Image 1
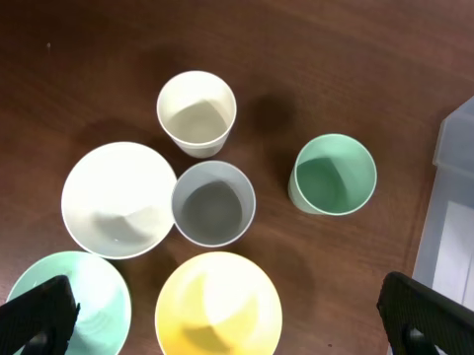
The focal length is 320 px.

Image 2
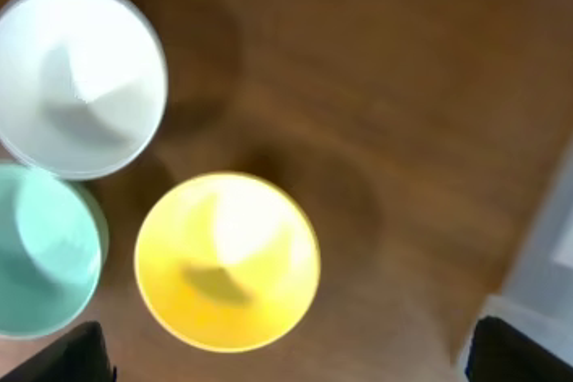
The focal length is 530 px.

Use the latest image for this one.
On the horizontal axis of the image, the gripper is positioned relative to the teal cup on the right.
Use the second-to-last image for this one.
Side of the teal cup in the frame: right.
